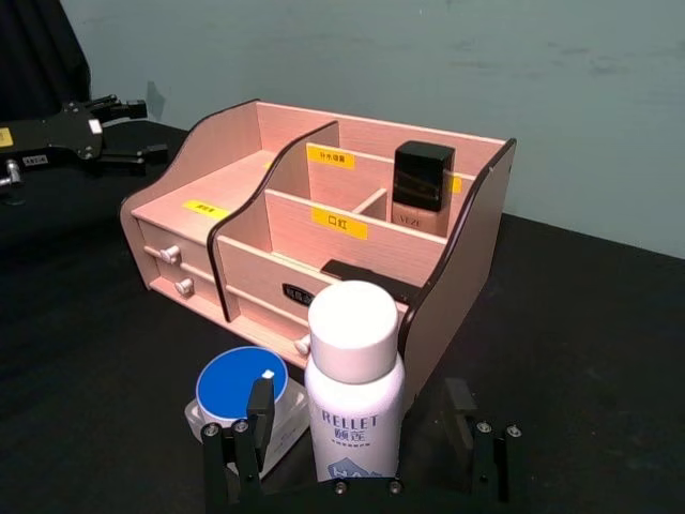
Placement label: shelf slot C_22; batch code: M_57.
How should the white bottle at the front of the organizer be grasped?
Grip it gently around the body rather than by the cap, and keep it upright.
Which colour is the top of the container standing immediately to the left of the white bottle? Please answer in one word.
Blue
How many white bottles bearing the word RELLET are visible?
One
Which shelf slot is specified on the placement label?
C_22
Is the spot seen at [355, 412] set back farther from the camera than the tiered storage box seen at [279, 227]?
No.
